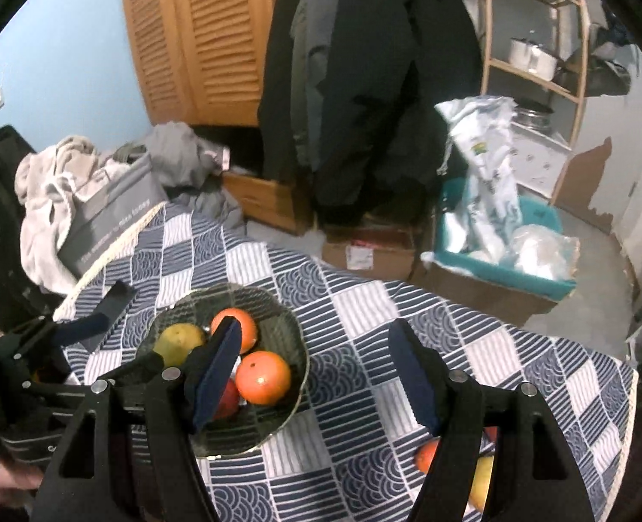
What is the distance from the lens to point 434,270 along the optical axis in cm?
50.2

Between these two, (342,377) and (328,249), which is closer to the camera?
(342,377)

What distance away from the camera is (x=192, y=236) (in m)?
0.481

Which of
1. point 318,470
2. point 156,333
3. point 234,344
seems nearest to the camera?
point 234,344

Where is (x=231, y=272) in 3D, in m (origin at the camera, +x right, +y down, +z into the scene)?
(-0.146, 0.019, 0.417)

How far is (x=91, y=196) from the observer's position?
40.4cm

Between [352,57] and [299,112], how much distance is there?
0.184 meters

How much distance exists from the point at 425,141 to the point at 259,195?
2.014ft

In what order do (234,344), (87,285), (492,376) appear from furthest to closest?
(87,285) > (492,376) > (234,344)

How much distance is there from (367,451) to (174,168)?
2.826 feet

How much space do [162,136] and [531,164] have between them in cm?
110.4

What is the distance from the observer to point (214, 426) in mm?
265

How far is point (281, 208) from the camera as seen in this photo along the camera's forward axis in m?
0.904

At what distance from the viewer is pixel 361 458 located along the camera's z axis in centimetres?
23.1

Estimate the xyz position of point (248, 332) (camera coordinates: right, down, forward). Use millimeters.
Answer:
(-92, 91, 320)

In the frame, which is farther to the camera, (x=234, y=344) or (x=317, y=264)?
(x=317, y=264)

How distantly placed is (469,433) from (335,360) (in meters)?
0.277

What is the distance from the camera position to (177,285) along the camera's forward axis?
0.420 meters

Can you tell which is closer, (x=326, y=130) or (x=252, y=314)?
(x=252, y=314)

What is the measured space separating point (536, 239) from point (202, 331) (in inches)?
25.26

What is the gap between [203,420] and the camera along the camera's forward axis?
0.064m

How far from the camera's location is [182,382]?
69 millimetres

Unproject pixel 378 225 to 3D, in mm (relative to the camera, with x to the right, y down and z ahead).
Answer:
(181, -112, 817)
